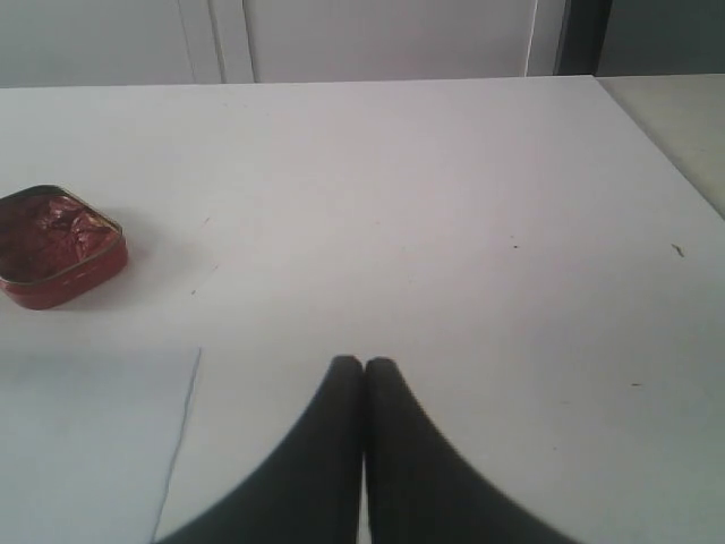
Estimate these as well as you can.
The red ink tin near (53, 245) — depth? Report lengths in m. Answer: ~0.412 m.
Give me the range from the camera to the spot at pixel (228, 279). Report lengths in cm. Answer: ~40.2 cm.
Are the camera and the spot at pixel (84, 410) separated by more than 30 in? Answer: No.
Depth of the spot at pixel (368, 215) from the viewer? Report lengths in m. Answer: ~0.464 m.
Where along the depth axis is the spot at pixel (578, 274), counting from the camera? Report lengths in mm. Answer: ~397 mm.
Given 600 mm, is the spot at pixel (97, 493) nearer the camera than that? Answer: Yes.
